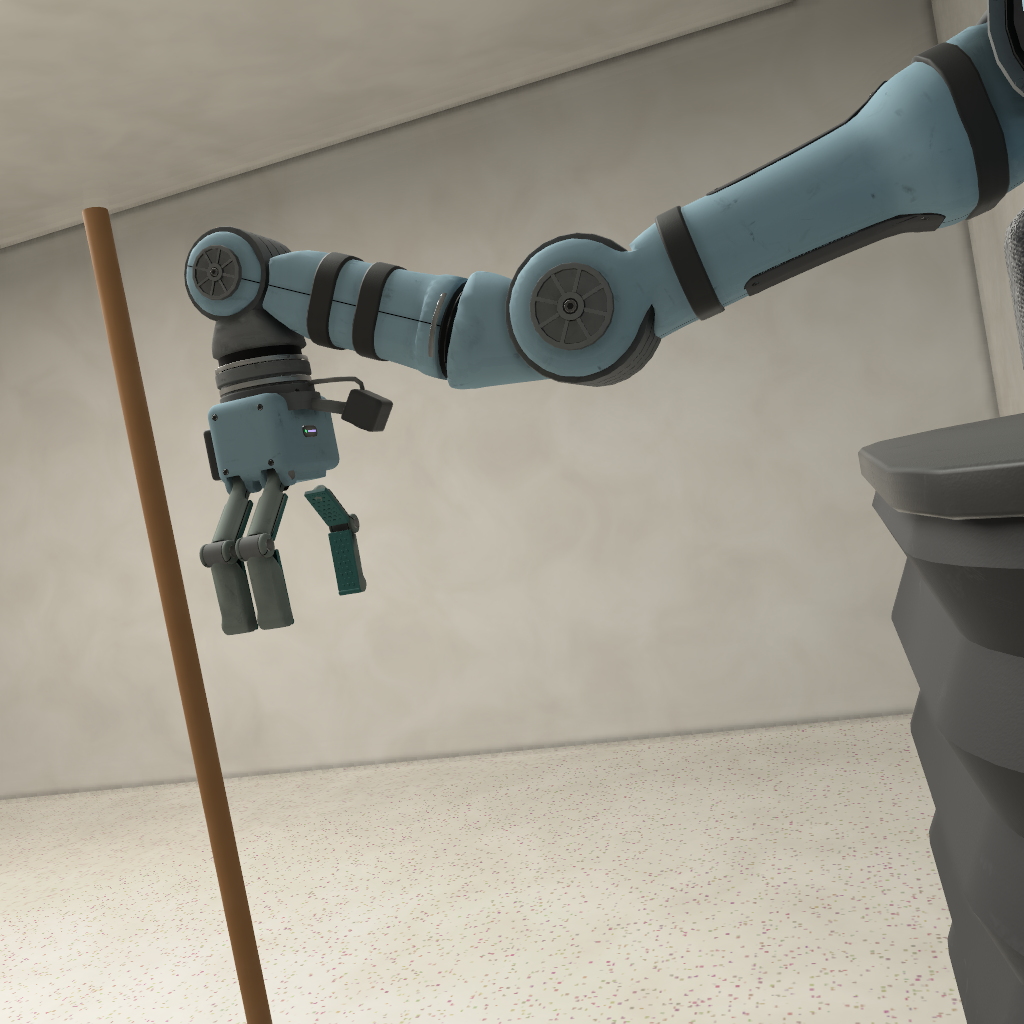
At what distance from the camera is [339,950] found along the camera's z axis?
265.9cm

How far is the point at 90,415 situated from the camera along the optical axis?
15.415 ft

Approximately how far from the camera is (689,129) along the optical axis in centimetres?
377.3

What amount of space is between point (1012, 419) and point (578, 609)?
3.68m

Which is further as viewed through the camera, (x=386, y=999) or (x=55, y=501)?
(x=55, y=501)

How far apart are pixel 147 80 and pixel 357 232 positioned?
1.10 m

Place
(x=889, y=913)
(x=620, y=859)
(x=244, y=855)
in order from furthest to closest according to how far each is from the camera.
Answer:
(x=244, y=855) > (x=620, y=859) > (x=889, y=913)

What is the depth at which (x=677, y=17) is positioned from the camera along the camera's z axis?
11.741 ft

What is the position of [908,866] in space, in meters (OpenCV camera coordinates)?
(1.030, 0.920, 2.531)

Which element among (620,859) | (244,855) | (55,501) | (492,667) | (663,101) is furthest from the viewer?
(55,501)

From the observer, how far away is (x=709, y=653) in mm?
3944

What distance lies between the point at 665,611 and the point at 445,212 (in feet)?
6.22

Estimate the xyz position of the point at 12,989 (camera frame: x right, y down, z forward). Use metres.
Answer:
(-1.433, 1.370, 2.797)

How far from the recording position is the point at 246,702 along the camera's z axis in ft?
15.09

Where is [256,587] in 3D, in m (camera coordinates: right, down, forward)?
(-0.157, 0.046, 0.598)

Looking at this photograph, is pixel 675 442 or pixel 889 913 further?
pixel 675 442

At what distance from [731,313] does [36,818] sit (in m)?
3.89

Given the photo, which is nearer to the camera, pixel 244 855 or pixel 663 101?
pixel 244 855

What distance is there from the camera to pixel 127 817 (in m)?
4.33

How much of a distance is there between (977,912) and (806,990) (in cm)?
206.6

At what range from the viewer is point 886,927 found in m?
2.26

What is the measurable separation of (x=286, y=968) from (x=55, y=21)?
2.75 metres

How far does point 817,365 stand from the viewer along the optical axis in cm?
372.0
